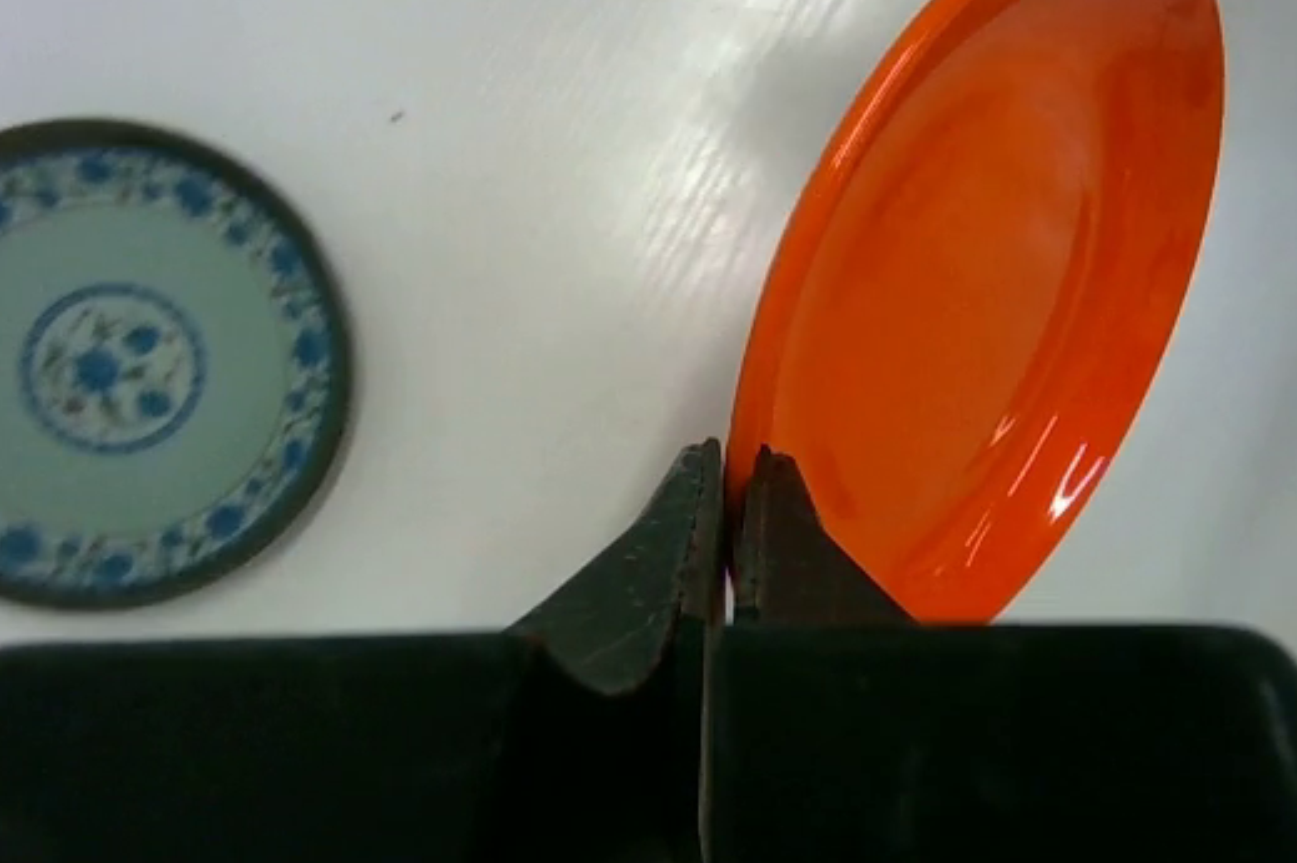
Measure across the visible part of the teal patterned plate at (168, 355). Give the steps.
Physical size ≈ 14.5 cm
Edges: (167, 133), (167, 594)
Size in the image = 594 - 133 = 461 px
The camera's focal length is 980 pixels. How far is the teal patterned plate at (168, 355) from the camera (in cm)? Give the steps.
Distance from the camera = focal length × physical size / size in the image = 980 × 14.5 / 461 = 30.8 cm
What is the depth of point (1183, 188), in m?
0.206
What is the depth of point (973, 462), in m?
0.204
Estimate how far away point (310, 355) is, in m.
0.314
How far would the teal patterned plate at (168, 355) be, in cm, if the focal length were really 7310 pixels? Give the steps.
Distance from the camera = focal length × physical size / size in the image = 7310 × 14.5 / 461 = 229.9 cm
